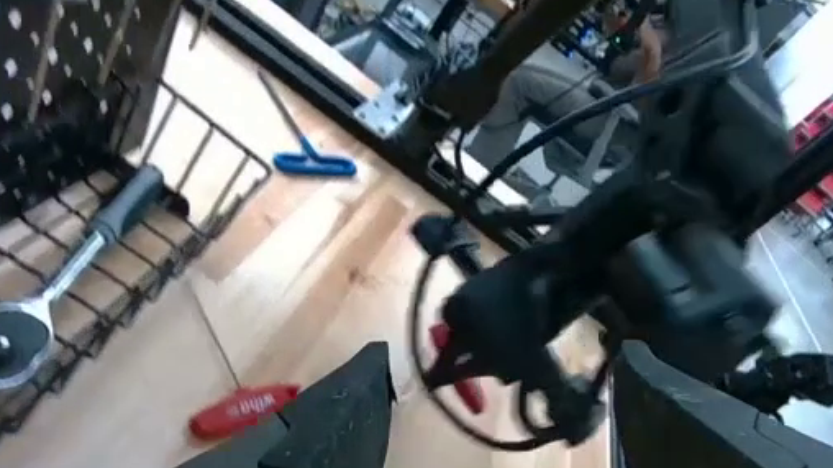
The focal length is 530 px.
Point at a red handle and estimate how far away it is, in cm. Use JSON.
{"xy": [254, 403], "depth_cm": 34.6}
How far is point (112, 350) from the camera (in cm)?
32.7
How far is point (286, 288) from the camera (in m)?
0.445
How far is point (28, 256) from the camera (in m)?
0.315
